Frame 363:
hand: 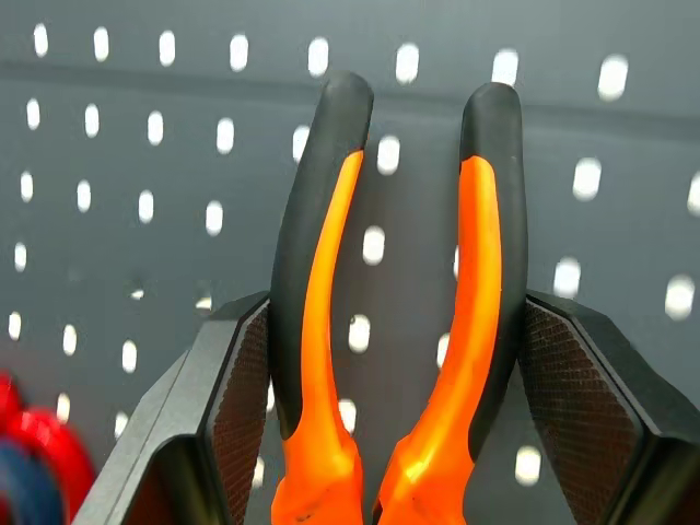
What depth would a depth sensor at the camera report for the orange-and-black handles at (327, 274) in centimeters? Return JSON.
{"answer_cm": 8.4}
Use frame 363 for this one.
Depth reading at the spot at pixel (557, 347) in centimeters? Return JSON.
{"answer_cm": 7.6}
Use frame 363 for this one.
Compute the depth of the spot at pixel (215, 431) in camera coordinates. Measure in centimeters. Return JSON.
{"answer_cm": 6.0}
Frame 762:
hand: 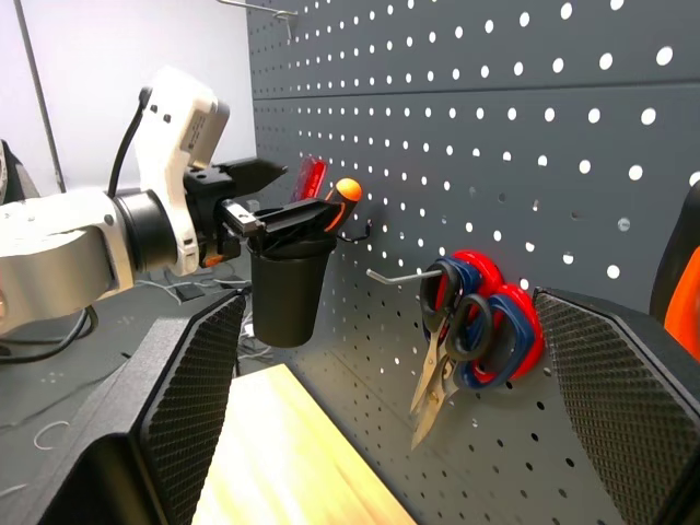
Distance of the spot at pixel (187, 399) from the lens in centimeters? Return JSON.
{"answer_cm": 7.1}
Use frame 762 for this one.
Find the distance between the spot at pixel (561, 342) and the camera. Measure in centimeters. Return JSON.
{"answer_cm": 9.5}
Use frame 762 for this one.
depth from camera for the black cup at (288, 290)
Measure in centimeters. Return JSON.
{"answer_cm": 35.2}
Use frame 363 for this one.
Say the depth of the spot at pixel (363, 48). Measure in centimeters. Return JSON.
{"answer_cm": 11.2}
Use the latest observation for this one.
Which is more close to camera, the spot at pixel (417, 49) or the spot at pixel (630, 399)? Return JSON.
{"answer": "spot at pixel (630, 399)"}
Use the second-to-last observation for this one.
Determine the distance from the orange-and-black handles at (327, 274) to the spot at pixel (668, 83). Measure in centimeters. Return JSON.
{"answer_cm": 9.1}
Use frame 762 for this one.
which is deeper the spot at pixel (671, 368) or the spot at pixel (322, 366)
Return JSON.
{"answer": "spot at pixel (322, 366)"}
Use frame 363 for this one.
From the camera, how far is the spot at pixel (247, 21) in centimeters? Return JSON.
{"answer_cm": 11.8}
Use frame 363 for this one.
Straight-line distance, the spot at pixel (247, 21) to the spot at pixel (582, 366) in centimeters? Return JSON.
{"answer_cm": 11.7}
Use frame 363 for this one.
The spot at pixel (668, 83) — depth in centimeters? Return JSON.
{"answer_cm": 9.9}
